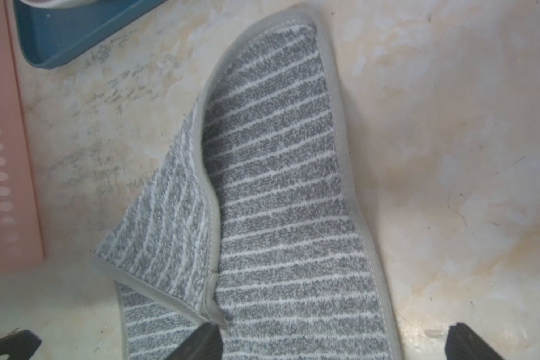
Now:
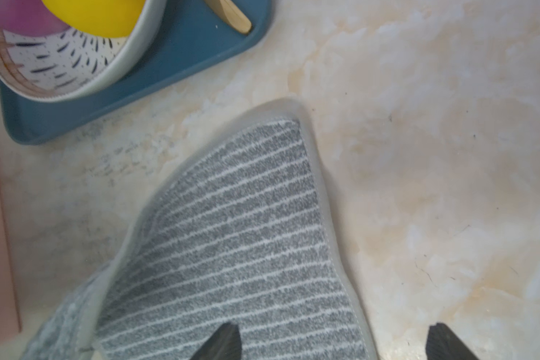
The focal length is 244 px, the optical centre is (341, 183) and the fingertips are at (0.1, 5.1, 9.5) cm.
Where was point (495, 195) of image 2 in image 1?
out of view
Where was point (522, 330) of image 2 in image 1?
out of view
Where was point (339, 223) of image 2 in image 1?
[356, 151]
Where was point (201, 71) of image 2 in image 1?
out of view
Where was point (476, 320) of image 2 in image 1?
[522, 276]
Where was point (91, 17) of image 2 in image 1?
out of view
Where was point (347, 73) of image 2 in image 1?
out of view
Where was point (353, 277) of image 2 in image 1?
[369, 217]
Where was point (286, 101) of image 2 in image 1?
[301, 5]
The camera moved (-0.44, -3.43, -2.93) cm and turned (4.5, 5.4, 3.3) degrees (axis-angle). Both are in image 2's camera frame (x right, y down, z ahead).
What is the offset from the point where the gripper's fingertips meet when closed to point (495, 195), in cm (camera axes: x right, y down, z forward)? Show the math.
Same point in image 1: out of view, so can't triangulate
Depth: about 16.2 cm
Right of the camera = (x - centre x) * depth / focal length = (495 - 341) * 16.2 / 244 = 10.2 cm
Down from the camera = (y - centre y) * depth / focal length = (195 - 183) * 16.2 / 244 = 0.8 cm
From the fingertips = (right, down, depth) - fingertips = (10.2, 0.8, 16.2) - (0.1, 5.1, 9.5) = (10.1, -4.3, 6.7) cm
Between the fingers? no
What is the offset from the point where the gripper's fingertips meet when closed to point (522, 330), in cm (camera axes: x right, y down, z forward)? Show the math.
Same point in image 1: out of view, so can't triangulate
Depth: about 15.7 cm
Right of the camera: about 11.7 cm
Down from the camera: about 8.8 cm
From the fingertips = (right, down, depth) - fingertips = (11.7, 8.8, 15.7) - (0.1, 5.1, 9.5) = (11.6, 3.7, 6.2) cm
Between the fingers? no
